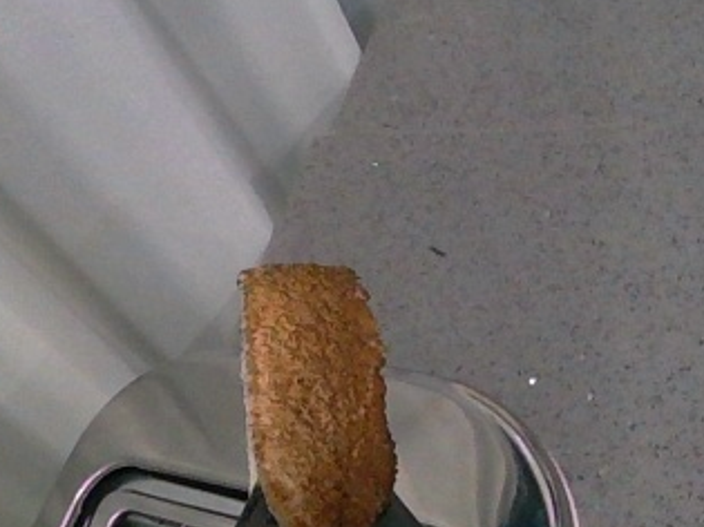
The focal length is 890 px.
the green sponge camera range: No green sponge in this image.
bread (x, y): [316, 391]
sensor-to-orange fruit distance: Can't see any orange fruit.
